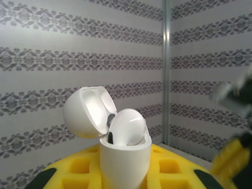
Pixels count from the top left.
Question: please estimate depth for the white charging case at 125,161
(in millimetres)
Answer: It's roughly 56 millimetres from the lens.

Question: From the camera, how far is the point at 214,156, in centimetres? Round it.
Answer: Close to 76 centimetres.

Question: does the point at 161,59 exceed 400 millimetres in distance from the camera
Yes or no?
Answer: Yes.

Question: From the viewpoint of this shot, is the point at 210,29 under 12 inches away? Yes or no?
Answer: No.

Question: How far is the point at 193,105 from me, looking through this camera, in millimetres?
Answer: 822 millimetres.

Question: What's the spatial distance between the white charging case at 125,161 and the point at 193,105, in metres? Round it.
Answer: Estimated: 0.85 metres.

